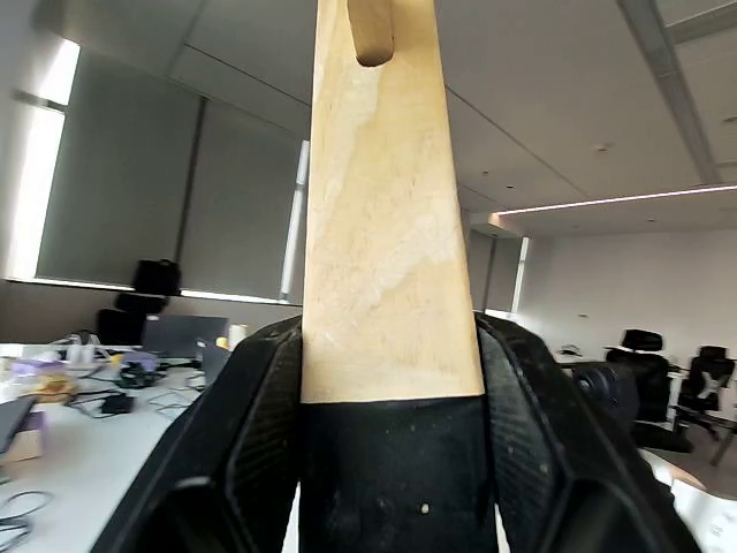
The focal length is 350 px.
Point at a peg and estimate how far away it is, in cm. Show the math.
Location: (371, 28)
Opposite edges: (351, 34), (392, 31)
Apparent span = √((392 - 351)² + (34 - 31)²) = 41 px
True span ≈ 1.1 cm
Distance from the camera = focal length × true span / apparent span = 350 × 1.1 / 41 = 9.4 cm
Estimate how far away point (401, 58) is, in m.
0.10
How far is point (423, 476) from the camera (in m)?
0.07
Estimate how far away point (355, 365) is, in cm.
7.9
